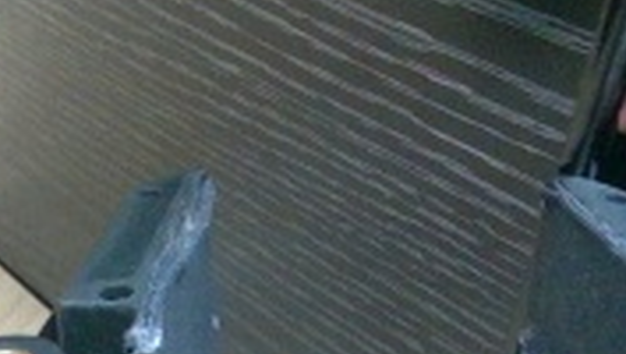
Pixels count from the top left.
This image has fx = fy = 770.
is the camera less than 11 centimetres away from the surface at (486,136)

No.

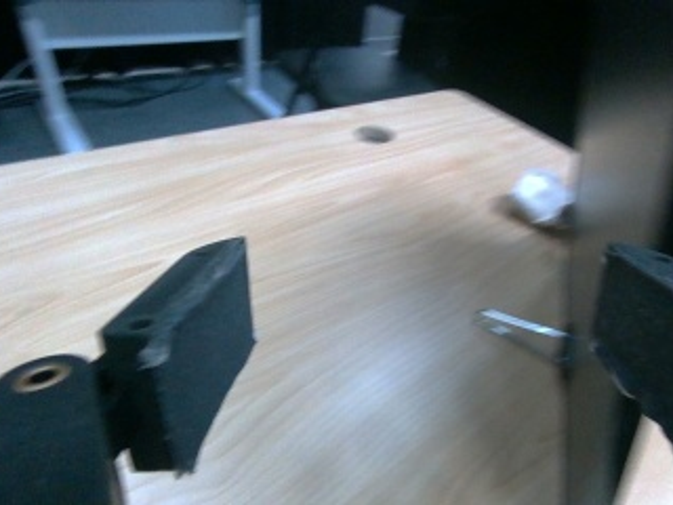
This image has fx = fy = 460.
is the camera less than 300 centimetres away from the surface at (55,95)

Yes.

